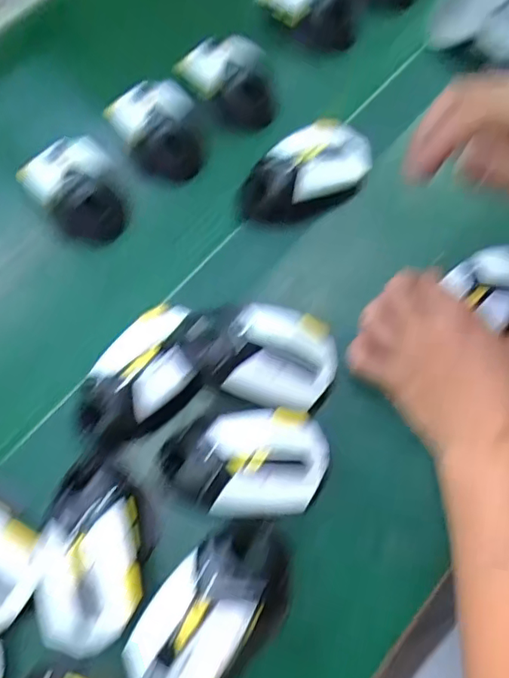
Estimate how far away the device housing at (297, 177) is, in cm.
46.0
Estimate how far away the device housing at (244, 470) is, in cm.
36.9
